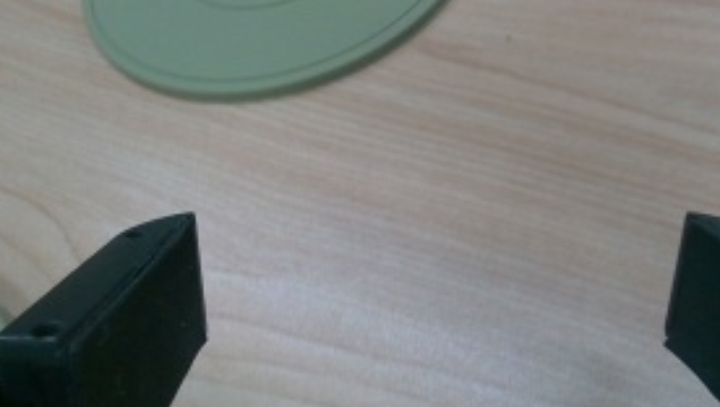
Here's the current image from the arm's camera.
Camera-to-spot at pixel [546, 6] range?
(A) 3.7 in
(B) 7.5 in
(B) 7.5 in
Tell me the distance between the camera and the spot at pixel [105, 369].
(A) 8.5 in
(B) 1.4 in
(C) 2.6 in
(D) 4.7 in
(C) 2.6 in
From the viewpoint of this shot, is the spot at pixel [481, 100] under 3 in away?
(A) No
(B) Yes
(A) No
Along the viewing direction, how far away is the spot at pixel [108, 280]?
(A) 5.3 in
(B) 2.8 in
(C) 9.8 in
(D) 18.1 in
(B) 2.8 in
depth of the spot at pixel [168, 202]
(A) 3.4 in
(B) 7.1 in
(B) 7.1 in
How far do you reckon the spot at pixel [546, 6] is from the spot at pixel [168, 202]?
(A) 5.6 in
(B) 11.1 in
(A) 5.6 in
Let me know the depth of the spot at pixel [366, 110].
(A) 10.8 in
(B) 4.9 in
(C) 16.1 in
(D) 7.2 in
(D) 7.2 in
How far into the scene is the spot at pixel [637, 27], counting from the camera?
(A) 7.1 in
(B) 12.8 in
(A) 7.1 in
